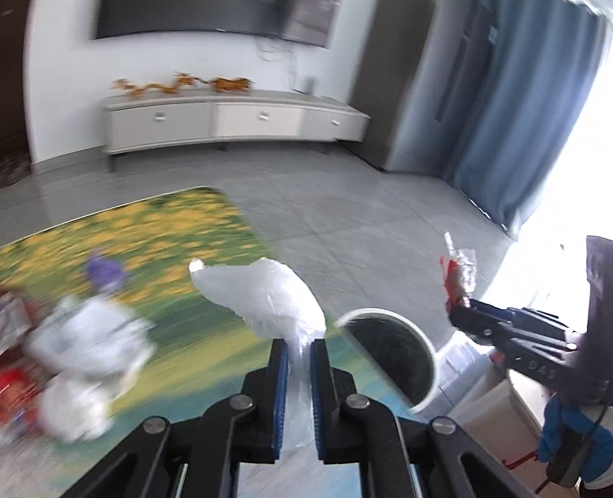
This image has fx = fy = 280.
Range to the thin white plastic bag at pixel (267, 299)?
about 12.3 cm

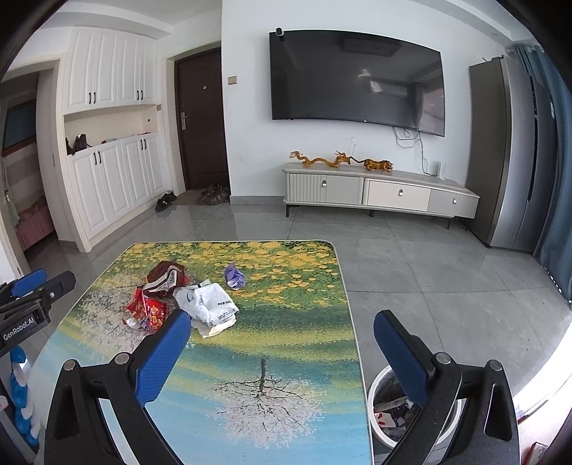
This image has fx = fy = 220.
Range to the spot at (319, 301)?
about 35.8 cm

